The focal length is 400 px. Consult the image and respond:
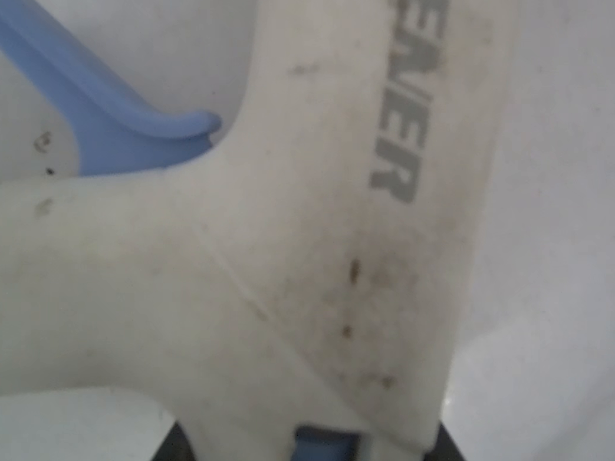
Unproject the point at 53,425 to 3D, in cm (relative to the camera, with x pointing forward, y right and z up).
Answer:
(10.0, -6.1, -4.3)

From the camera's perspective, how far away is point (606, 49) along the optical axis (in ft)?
0.292

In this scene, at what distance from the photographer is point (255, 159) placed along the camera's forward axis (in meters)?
0.069

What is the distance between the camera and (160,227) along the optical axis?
0.071 m

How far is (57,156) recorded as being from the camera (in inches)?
3.33

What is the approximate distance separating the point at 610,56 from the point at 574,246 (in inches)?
1.70

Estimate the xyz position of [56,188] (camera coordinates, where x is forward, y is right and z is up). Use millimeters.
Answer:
(73, -46, 8)

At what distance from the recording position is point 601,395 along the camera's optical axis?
11.0cm

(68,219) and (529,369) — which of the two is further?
(529,369)

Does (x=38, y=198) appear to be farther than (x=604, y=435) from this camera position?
No

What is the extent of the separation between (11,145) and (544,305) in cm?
13.0

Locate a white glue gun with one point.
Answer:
(308,259)

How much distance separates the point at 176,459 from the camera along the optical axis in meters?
0.075

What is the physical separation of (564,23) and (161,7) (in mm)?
91

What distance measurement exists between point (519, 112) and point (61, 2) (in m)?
0.104

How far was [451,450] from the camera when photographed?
78 mm

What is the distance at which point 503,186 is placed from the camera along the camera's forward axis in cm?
9.5
